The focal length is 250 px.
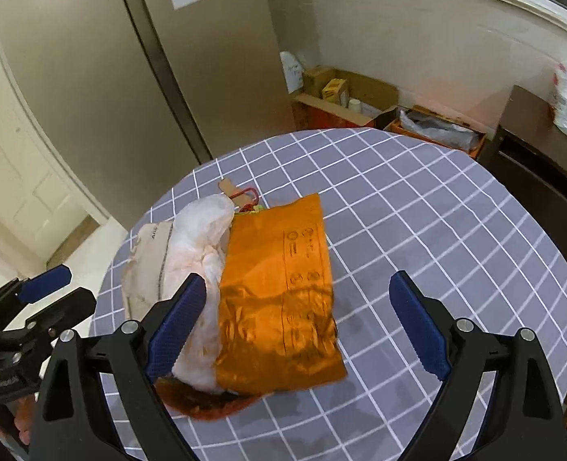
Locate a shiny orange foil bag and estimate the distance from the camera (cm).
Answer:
(281, 301), 10.6 cm

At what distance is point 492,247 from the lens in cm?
18.6

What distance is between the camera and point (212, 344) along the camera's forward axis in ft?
0.358

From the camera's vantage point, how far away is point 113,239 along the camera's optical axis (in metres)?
1.319

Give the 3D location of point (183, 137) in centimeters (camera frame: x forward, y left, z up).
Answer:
(80.3, 36.1, 32.4)

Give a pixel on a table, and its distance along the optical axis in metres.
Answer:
(439, 240), 0.209 metres

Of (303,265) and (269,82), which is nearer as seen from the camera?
(303,265)

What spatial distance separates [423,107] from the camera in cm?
87.7

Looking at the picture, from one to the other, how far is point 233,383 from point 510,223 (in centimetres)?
29.4

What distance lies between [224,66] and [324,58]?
2.238 ft

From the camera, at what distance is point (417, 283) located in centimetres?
19.3

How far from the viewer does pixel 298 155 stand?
314mm

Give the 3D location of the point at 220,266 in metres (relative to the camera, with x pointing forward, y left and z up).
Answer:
(0.127, 0.033, -0.019)

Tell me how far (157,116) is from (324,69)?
829 millimetres

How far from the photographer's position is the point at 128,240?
0.297 meters

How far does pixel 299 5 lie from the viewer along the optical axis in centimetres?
91.8

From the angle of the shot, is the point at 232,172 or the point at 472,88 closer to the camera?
the point at 232,172

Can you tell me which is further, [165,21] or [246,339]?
[165,21]

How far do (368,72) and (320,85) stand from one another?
250 millimetres
